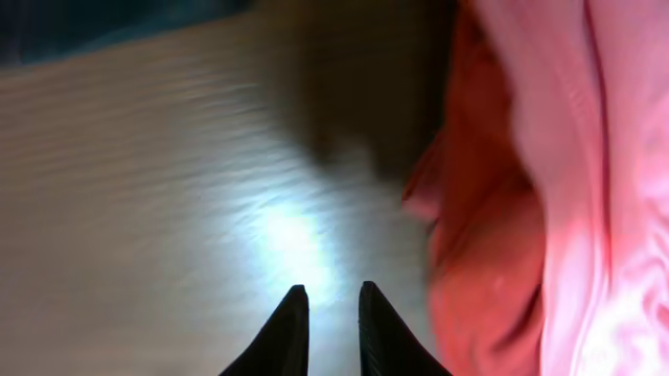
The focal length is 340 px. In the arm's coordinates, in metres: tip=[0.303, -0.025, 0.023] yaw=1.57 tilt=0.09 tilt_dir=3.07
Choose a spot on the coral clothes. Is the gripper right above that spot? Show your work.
Coral clothes: at (544, 188)
Going straight down, the gripper lands at: (331, 246)
Offset right in the picture ≈ 0.064 m
Offset up in the picture ≈ 0.031 m
Picture right, in the arm's axes = (cos(yaw), sin(yaw)) = (cos(1.57), sin(1.57)) = (0.001, 1.000)
Picture up, in the arm's axes = (-sin(yaw), cos(yaw)) = (-1.000, 0.001)
Move = offset right * picture right + offset up * picture up = 0.064 * (0.001, 1.000) + 0.031 * (-1.000, 0.001) = (-0.031, 0.064) m
New position = tip + move = (0.303, -0.025) + (-0.031, 0.064) = (0.272, 0.039) m
Length of the move = sqrt((-0.031)^2 + 0.064^2) = 0.071 m
Lined up (within 0.02 m)? 0.071 >= 0.02, so no
